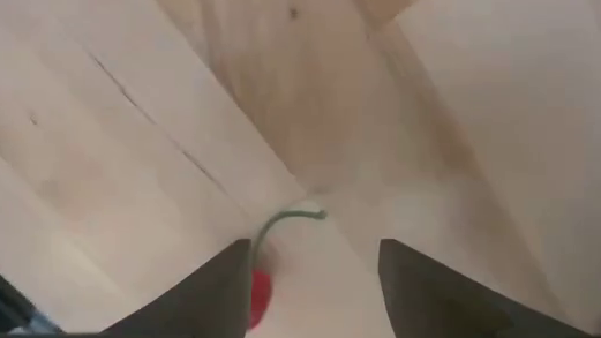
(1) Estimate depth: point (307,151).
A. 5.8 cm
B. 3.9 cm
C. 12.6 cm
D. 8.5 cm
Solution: C
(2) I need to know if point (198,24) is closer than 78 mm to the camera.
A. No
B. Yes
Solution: A
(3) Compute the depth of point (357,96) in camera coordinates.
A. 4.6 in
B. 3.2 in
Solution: A
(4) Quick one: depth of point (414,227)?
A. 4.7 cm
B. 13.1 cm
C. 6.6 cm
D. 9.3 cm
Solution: B
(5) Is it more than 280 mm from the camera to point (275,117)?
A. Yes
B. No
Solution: B
